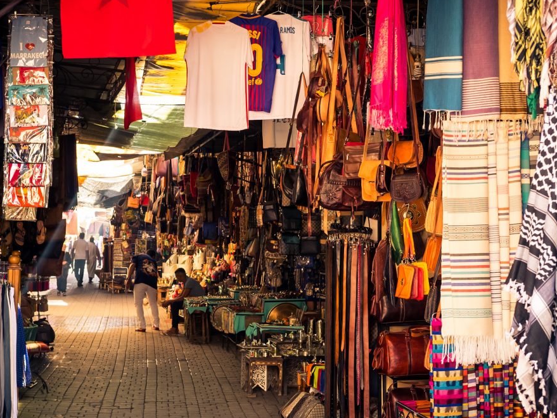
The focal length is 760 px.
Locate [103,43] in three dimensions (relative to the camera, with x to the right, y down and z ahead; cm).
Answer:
(-121, -115, 524)

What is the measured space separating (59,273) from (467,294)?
945cm

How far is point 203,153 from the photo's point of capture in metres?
13.6

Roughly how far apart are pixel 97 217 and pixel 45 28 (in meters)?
37.5

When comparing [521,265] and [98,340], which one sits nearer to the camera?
[521,265]

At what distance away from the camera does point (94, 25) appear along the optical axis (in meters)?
5.23

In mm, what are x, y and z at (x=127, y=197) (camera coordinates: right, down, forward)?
(-5083, -384, 25413)

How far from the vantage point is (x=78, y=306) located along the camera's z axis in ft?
66.1

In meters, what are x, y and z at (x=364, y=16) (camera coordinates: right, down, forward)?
(0.79, -1.77, 7.01)

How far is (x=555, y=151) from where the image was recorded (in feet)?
9.21

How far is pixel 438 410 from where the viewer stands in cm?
423

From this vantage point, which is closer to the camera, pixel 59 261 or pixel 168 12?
pixel 168 12

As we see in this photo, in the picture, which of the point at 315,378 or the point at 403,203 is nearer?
the point at 403,203

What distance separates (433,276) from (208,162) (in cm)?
827

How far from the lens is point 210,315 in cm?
1300

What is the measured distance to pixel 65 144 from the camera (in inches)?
405

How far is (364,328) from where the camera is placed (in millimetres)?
6110

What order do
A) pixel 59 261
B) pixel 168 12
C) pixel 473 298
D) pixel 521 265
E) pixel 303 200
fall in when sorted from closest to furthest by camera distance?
pixel 521 265, pixel 473 298, pixel 168 12, pixel 303 200, pixel 59 261

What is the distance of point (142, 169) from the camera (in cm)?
1967

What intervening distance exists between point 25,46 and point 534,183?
4150 millimetres

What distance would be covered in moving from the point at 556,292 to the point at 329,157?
321 cm

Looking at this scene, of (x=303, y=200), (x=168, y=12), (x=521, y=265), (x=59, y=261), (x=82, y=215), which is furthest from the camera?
(x=82, y=215)

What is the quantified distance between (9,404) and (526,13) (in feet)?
15.4
